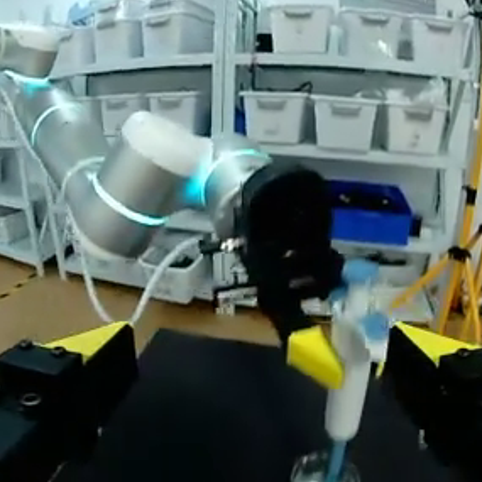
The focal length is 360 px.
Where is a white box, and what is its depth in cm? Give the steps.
Location: (274, 112)
Edges: (246, 117), (303, 117)
Apparent size = 303 − 246 = 57 px
Real size ≈ 25.5 cm
Distance = focal length × real size / apparent size = 360 × 25.5 / 57 = 161.1 cm
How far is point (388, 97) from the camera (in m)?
1.407
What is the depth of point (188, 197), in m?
0.393
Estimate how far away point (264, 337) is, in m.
1.708
